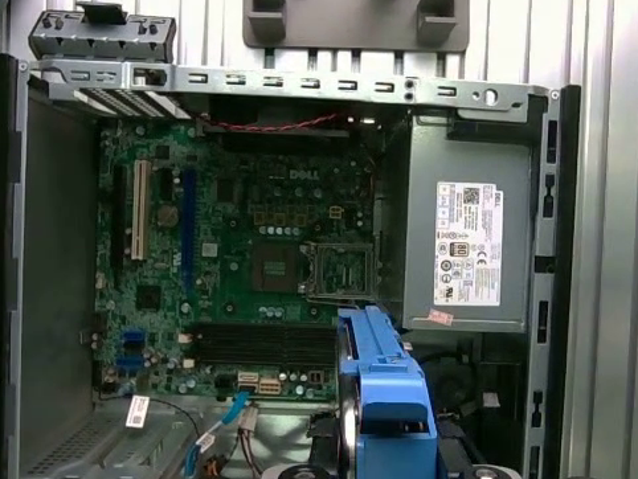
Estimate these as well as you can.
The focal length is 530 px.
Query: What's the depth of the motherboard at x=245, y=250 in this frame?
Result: 0.471 meters
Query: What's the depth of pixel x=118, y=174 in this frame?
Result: 0.466 meters
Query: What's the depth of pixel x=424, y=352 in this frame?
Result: 0.478 meters
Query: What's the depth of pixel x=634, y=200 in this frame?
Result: 0.482 meters
